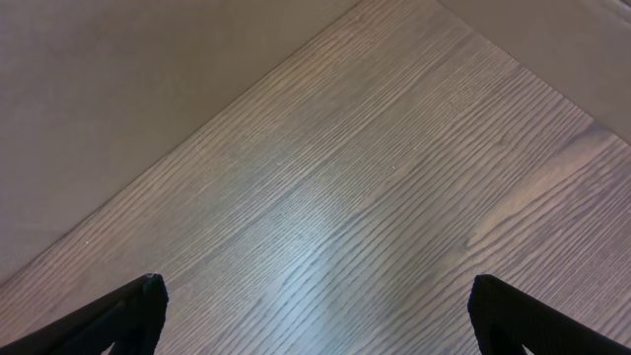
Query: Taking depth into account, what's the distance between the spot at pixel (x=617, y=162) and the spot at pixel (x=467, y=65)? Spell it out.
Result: twenty-three centimetres
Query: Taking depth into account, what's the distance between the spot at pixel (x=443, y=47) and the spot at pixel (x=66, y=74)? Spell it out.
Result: forty-eight centimetres
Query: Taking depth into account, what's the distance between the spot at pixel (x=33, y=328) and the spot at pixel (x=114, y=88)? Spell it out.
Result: thirty-six centimetres
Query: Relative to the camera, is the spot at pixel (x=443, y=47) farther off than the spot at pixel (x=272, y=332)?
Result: yes
